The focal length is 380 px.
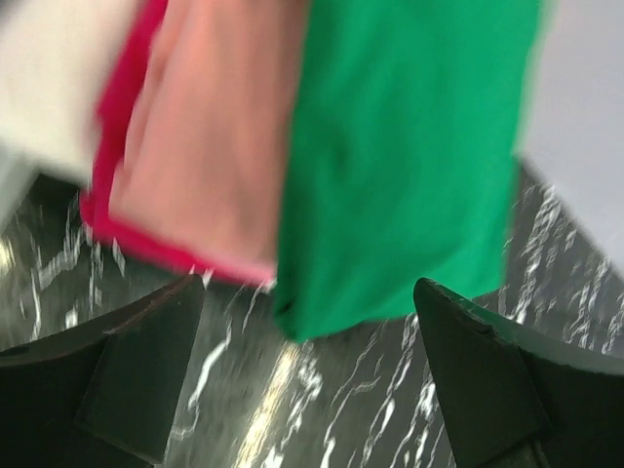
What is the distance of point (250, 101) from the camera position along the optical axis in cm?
17.2

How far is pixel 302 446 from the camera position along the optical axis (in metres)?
0.320

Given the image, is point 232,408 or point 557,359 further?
point 232,408

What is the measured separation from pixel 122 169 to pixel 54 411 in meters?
0.121

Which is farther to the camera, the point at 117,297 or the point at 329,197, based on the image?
the point at 117,297

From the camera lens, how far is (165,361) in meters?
0.109

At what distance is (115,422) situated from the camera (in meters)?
0.082

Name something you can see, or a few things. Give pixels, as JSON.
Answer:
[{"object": "green shirt", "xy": [409, 147]}]

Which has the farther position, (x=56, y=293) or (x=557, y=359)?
(x=56, y=293)

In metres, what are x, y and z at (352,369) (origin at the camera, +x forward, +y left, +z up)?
(0.343, -0.035, -0.119)

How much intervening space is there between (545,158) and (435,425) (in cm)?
33.8

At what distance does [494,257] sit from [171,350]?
0.228 m

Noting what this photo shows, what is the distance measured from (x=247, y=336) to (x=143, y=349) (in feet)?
0.642

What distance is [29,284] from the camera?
210 millimetres

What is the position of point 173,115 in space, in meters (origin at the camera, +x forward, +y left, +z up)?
(0.161, 0.060, 0.052)

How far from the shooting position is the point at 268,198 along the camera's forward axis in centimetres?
18.6

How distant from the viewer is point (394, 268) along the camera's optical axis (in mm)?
196

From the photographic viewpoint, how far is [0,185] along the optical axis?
199 mm
